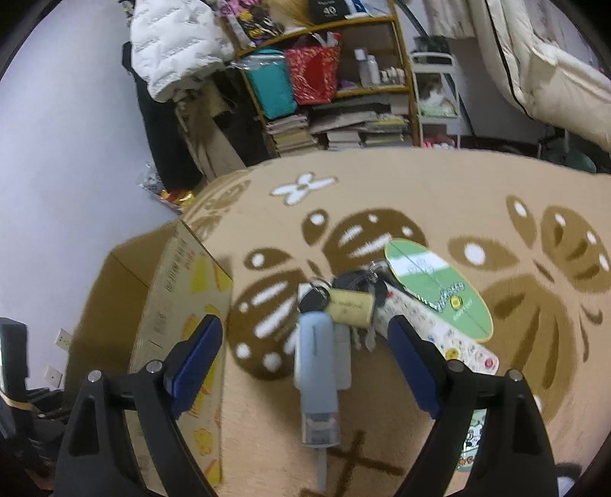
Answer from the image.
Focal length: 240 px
Please say whether the brass padlock is narrow enough for gripper fingers that open to 3 inches.
Yes
Would the patterned white strip need to be nudged right or left to be horizontally centred in the image?
Left
